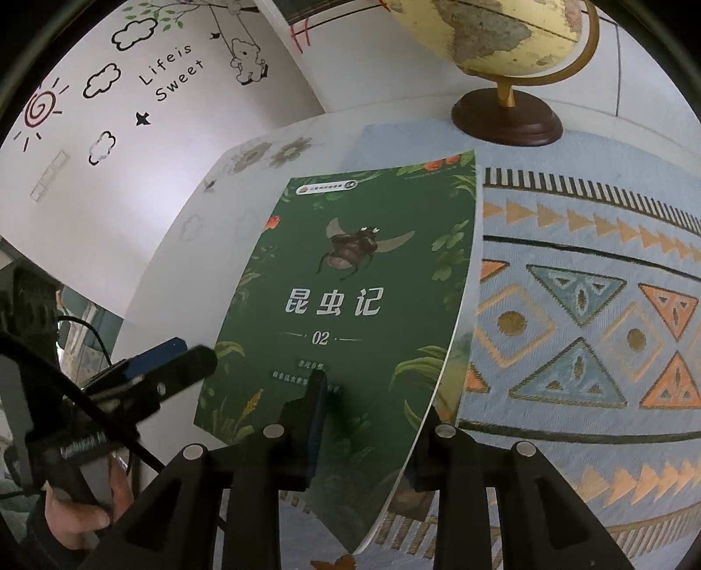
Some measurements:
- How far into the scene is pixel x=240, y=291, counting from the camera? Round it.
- Roughly 0.19 m.
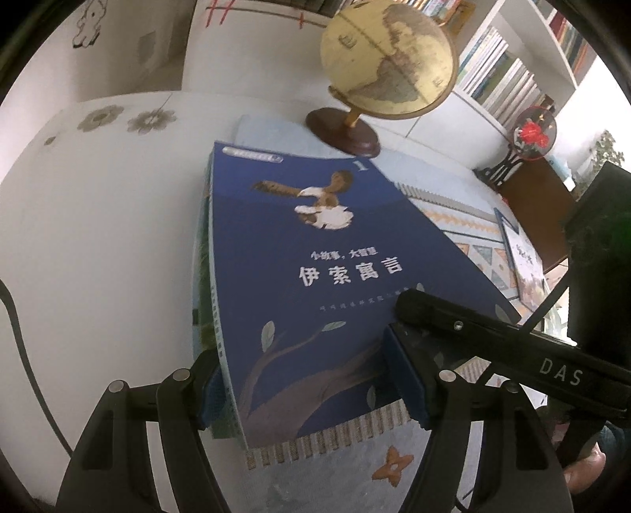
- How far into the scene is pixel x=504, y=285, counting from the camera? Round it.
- Roughly 0.34 m.
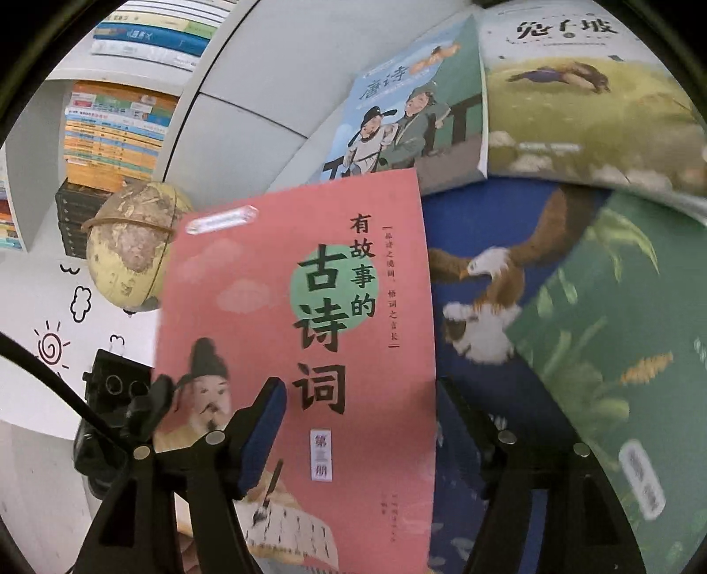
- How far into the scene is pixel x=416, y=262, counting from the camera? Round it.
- Roughly 0.13 m.
